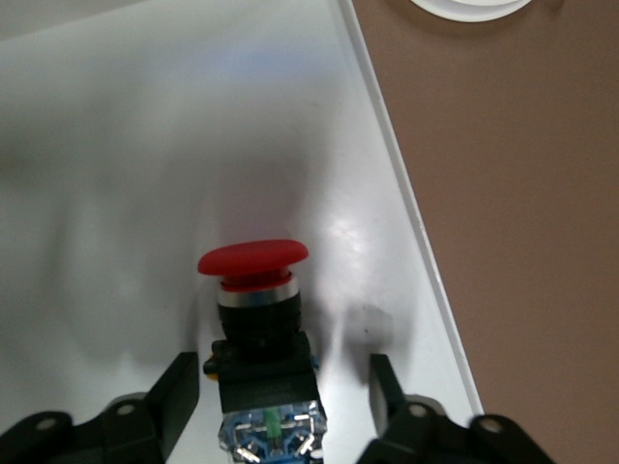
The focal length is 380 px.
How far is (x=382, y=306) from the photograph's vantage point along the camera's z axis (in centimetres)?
15.4

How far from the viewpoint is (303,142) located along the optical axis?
0.487 feet

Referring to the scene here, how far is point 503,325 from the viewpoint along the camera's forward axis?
1.009 ft

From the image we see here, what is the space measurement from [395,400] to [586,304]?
0.925ft

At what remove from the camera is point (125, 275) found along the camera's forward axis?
0.144 metres

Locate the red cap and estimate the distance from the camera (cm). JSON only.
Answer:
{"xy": [253, 259], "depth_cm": 12.1}

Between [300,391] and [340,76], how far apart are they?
0.389 feet

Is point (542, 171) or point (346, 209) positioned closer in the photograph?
point (346, 209)

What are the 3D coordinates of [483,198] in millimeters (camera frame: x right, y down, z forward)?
(138, -28, 301)

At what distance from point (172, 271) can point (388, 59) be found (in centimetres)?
23.7

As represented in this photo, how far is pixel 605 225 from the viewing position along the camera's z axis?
0.309 metres

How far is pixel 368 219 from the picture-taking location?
0.496 ft

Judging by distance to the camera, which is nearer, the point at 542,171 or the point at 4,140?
the point at 4,140

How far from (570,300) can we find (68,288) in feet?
1.162

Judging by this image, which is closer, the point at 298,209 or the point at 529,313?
the point at 298,209

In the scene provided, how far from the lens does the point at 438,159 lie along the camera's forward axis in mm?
296

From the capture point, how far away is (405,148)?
29.4 centimetres

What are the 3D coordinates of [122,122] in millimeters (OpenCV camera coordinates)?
(-72, -42, 142)
